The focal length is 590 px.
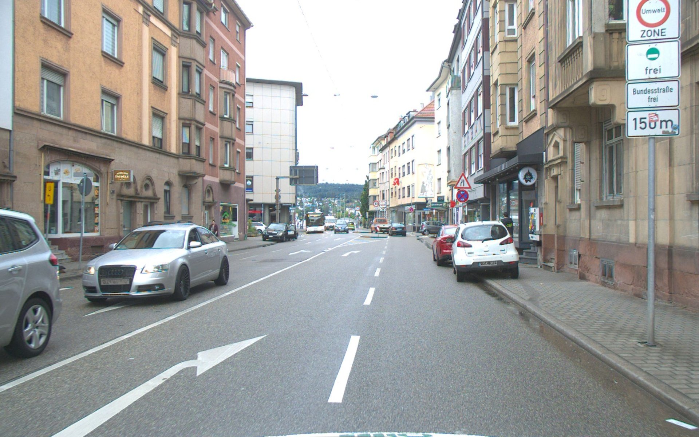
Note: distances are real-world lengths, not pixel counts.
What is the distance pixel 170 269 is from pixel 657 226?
9104 mm

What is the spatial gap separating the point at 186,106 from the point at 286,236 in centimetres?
1804

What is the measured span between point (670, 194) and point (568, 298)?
257 centimetres

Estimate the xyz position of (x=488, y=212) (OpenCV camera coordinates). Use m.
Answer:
(7.50, -0.15, 33.05)

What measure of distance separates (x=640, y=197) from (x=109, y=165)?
20.8 m

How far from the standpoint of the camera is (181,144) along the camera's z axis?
3267cm

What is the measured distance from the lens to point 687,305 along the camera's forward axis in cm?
994

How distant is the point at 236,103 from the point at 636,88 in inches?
1560

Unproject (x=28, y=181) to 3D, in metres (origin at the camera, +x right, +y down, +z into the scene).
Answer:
(-10.80, -1.05, 19.45)

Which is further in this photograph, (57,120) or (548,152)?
(57,120)

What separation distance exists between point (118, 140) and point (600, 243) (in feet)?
66.2

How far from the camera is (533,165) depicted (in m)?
20.4

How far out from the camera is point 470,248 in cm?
1557

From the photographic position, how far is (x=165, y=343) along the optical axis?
735cm

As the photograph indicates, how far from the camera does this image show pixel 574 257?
16.2 meters

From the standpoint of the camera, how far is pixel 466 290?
13903 millimetres

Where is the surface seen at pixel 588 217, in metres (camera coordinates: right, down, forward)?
(5.70, 0.07, 14.37)

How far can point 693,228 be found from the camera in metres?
9.79

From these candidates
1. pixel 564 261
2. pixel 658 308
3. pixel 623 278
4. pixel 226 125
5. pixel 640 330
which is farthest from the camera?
pixel 226 125

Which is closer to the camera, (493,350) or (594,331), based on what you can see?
(493,350)

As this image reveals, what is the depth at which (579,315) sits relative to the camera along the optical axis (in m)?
9.46

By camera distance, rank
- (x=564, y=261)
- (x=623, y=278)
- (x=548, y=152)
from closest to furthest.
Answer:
(x=623, y=278), (x=564, y=261), (x=548, y=152)
